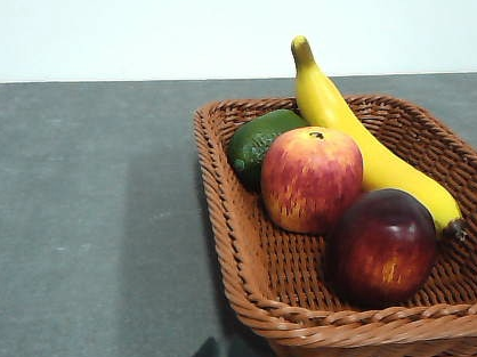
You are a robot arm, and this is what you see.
Is the apple at pixel (313,163) nearer the camera than the banana at pixel (323,106), or is it the reverse?
Answer: It looks like the apple is nearer.
Could you tell me whether the apple at pixel (313,163) would fit into a gap 0.05 metres wide? Return a boolean.
Answer: False
Based on this photo, what's the distance between the lime at pixel (250,144) and the apple at pixel (313,163)?
Answer: About 0.079 metres, straight-line.
Report the depth value at the lime at pixel (250,144).
Answer: Maybe 0.399 metres.
